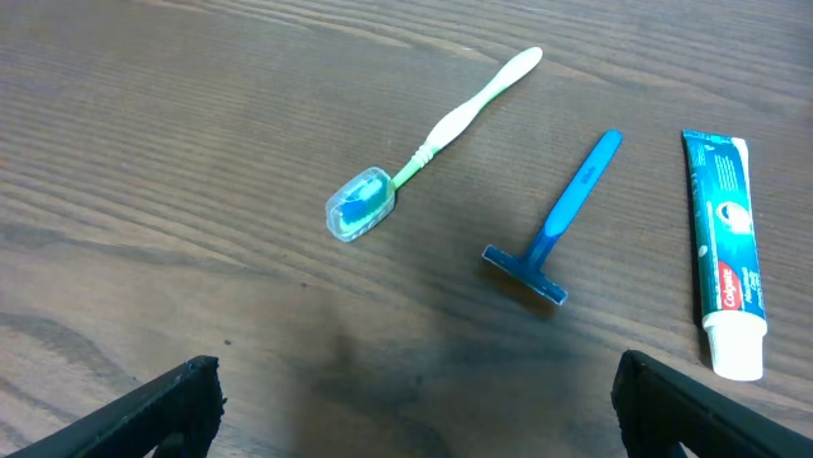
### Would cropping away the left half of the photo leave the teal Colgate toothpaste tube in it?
yes

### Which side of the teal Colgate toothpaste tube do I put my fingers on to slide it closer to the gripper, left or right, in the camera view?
right

